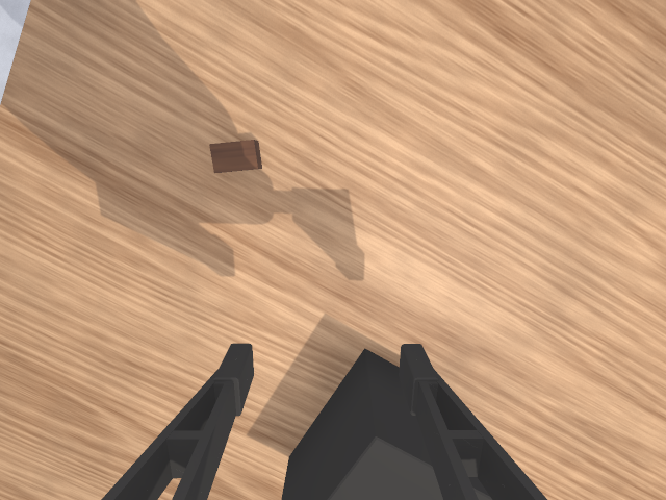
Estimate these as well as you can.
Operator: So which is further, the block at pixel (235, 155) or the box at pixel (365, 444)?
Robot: block
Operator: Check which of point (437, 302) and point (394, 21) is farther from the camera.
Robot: point (437, 302)
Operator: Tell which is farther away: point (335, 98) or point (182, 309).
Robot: point (182, 309)
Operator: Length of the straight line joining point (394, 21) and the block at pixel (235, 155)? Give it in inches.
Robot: 4.6
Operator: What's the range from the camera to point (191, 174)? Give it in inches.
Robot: 8.5
